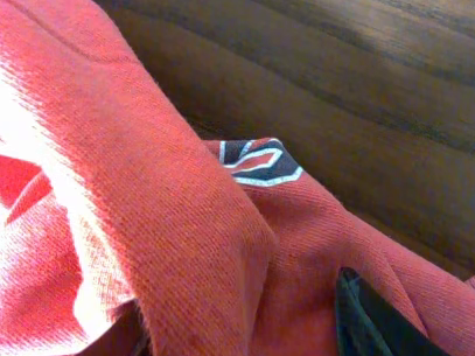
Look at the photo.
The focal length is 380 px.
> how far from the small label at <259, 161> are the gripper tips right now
About 37mm.
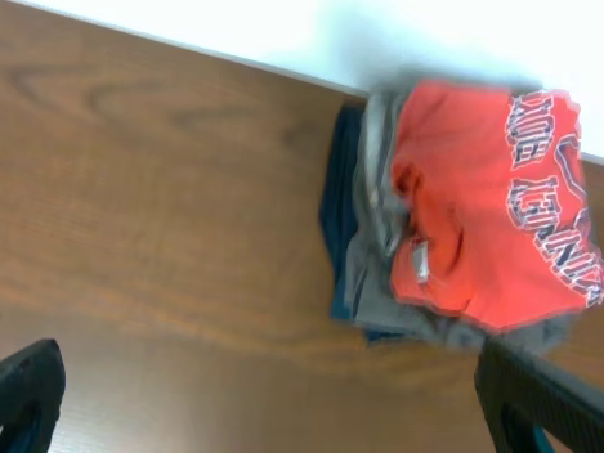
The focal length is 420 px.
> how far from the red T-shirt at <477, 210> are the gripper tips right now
About 347mm.
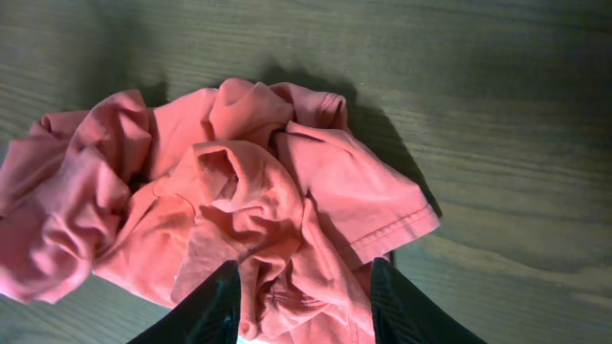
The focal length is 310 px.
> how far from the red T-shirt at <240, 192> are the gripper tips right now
About 121mm.
